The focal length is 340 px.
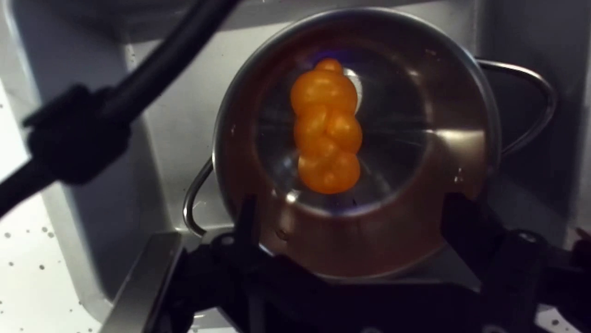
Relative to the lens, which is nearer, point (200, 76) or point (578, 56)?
point (578, 56)

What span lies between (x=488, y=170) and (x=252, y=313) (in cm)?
12.9

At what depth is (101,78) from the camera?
0.21 metres

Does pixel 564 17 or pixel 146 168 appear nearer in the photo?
pixel 564 17

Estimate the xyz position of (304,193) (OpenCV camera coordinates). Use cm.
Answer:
(0.5, 1.6, 20.8)

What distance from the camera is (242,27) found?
0.22 m

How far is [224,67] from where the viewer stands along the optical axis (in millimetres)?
227

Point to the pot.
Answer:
(359, 245)

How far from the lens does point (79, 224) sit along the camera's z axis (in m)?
0.19

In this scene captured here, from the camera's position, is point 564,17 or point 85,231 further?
point 85,231

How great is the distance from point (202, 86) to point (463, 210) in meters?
0.18

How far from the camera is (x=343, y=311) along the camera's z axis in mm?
74

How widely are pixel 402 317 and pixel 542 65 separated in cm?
14.3

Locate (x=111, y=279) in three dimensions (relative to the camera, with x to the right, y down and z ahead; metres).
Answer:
(-0.111, 0.067, 0.205)

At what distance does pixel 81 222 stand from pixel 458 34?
0.831 feet

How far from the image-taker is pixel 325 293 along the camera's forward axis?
0.08 m

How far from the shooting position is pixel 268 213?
0.643ft

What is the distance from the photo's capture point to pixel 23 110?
168mm
